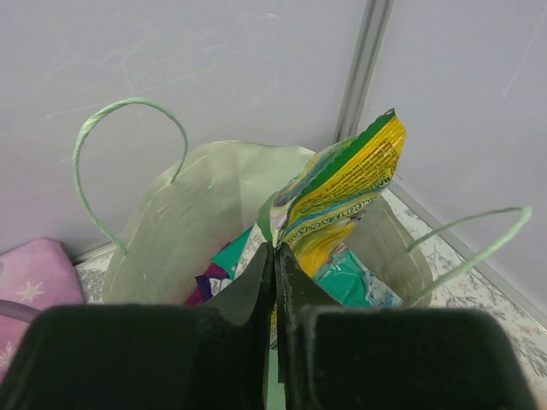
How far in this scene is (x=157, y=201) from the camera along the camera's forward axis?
268mm

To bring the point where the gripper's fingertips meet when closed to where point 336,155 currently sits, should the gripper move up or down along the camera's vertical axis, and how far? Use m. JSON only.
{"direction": "up", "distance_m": 0.038}

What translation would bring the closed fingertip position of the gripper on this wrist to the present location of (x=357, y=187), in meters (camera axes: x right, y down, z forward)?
(0.032, -0.027, -0.019)

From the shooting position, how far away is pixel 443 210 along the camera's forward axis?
58.9cm

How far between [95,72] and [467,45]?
472mm

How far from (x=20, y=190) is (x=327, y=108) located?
508 mm

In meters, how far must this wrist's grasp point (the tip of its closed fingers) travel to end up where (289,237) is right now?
0.01

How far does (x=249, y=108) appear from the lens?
0.54 metres

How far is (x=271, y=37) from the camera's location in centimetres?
46.9

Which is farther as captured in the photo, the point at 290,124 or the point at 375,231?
the point at 290,124

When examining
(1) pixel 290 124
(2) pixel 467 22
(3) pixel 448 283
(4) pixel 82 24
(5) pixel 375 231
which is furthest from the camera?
(1) pixel 290 124

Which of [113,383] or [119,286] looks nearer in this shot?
[113,383]

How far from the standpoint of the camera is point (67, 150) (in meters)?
0.42

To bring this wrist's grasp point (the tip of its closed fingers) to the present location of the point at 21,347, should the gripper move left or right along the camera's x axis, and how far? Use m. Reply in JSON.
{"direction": "left", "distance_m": 0.024}

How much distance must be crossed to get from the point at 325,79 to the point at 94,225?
1.494ft

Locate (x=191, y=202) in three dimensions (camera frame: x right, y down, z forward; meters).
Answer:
(-0.080, -0.006, 0.315)

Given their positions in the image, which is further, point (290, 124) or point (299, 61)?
point (290, 124)

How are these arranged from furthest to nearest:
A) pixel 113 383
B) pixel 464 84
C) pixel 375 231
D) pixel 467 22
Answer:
pixel 464 84
pixel 467 22
pixel 375 231
pixel 113 383

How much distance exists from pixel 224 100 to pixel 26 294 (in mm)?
376

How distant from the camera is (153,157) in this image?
499mm

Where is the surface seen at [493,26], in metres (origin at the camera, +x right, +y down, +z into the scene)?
(0.269, -0.227, 0.410)

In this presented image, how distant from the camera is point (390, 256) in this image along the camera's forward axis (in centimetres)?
25.2

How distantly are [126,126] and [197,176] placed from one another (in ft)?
0.67

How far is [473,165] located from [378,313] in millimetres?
560

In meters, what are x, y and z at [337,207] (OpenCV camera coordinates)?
(0.025, 0.000, 0.137)

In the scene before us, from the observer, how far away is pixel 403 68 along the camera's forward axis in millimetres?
544

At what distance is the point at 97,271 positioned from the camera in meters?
0.49
